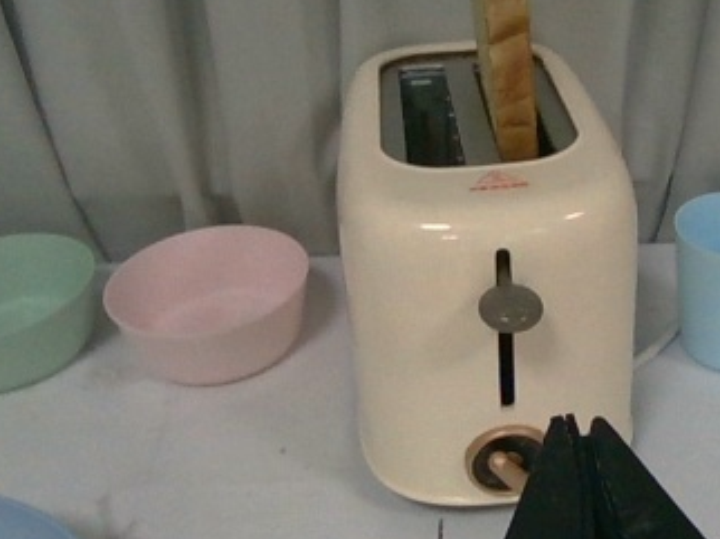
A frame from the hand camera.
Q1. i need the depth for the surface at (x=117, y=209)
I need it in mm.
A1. approx. 625 mm

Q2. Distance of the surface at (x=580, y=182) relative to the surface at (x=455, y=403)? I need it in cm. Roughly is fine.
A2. approx. 11 cm

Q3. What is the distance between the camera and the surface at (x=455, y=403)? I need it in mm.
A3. approx. 380 mm

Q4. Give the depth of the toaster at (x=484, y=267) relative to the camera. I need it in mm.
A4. approx. 345 mm

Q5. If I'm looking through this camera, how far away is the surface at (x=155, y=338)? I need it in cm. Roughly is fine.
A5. approx. 51 cm

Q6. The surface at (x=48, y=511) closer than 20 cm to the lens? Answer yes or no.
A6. no

